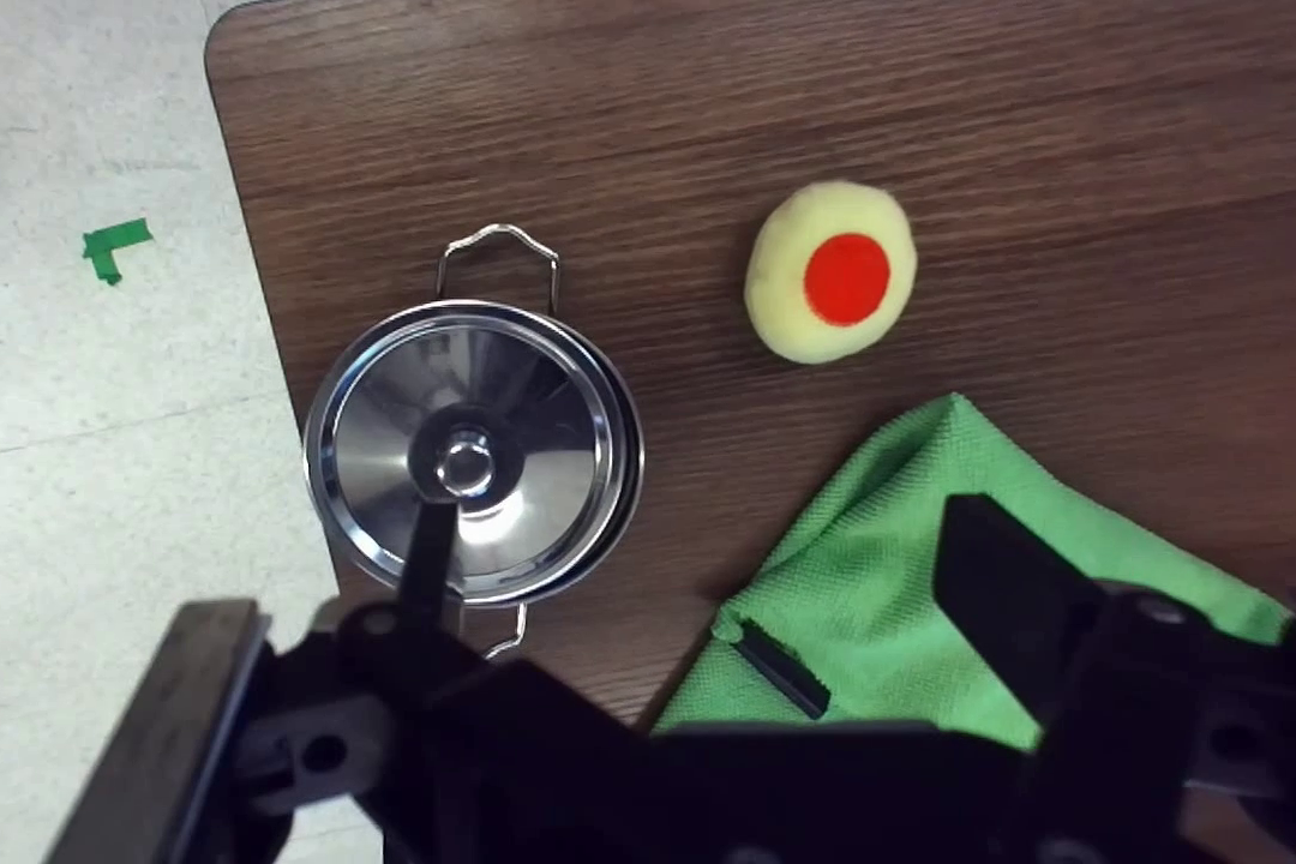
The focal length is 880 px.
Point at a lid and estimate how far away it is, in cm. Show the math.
Location: (467, 409)
Opposite edges: (312, 407), (622, 491)
Span in the image = sqrt((622 - 312)^2 + (491 - 407)^2) = 321 px
Actual span: about 9.3 cm
Distance = focal length * actual span / span in the image = 880 * 9.3 / 321 = 25.5 cm
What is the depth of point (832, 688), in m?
0.310
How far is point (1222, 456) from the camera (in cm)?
30.3
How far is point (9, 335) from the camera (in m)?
0.947
